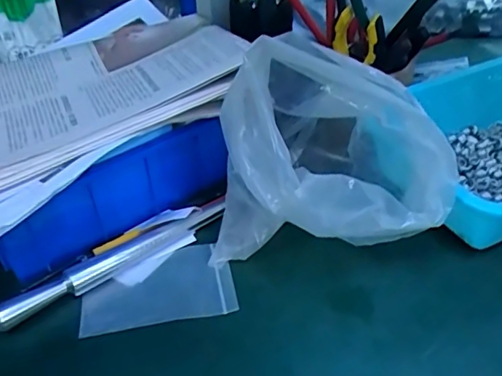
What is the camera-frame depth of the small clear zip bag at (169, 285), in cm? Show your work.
Edge pixels: (81, 301), (232, 276)
Actual size across the line of sight ~ 12.9 cm
Apparent size = sqrt((232 - 81)**2 + (301 - 276)**2) = 153 px
Focal length ~ 520 px
Depth = focal length * actual size / apparent size = 520 * 12.9 / 153 = 43.8 cm
